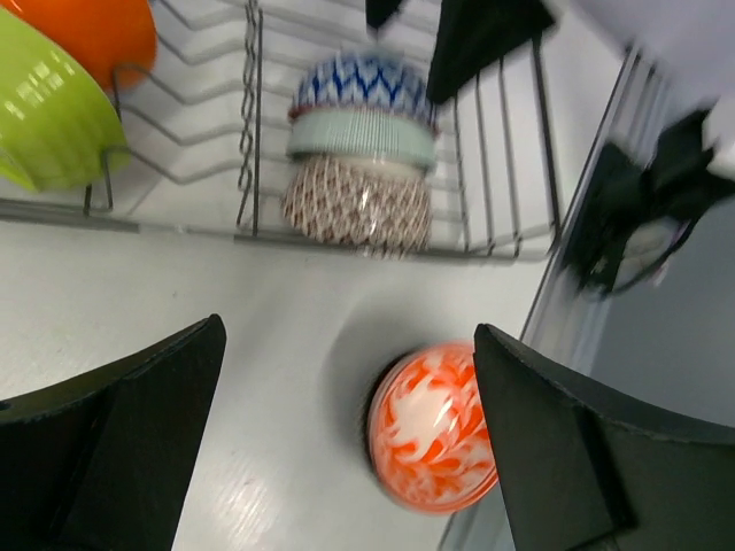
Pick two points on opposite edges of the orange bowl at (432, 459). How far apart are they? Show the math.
True span ≈ 11.0 cm
Opposite edges: (412, 354), (442, 513)
Span in pixels = √((442 - 412)² + (513 - 354)²) = 162 px
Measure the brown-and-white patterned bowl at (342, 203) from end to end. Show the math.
True span ≈ 9.8 cm
Opposite edges: (289, 190), (430, 223)
Span in pixels = √((430 - 289)² + (223 - 190)²) = 145 px
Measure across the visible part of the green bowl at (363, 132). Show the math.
True span ≈ 9.6 cm
Opposite edges: (292, 129), (433, 143)
Span in pixels = √((433 - 292)² + (143 - 129)²) = 142 px
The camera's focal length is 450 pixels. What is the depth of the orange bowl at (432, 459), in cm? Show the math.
Distance = focal length · true span / span in pixels = 450 · 11.0 / 162 = 30.6 cm
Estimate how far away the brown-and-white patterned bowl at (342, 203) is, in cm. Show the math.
Distance = focal length · true span / span in pixels = 450 · 9.8 / 145 = 30.4 cm
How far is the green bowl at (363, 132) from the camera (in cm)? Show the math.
Distance = focal length · true span / span in pixels = 450 · 9.6 / 142 = 30.4 cm
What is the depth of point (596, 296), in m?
0.49
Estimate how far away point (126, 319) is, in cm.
30.5
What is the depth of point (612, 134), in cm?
57.3
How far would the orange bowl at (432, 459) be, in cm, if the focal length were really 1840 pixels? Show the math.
Distance = focal length · true span / span in pixels = 1840 · 11.0 / 162 = 124.9 cm
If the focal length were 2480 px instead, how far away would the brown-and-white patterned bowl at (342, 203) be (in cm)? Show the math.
Distance = focal length · true span / span in pixels = 2480 · 9.8 / 145 = 167.6 cm
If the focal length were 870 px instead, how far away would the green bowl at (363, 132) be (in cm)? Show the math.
Distance = focal length · true span / span in pixels = 870 · 9.6 / 142 = 58.8 cm
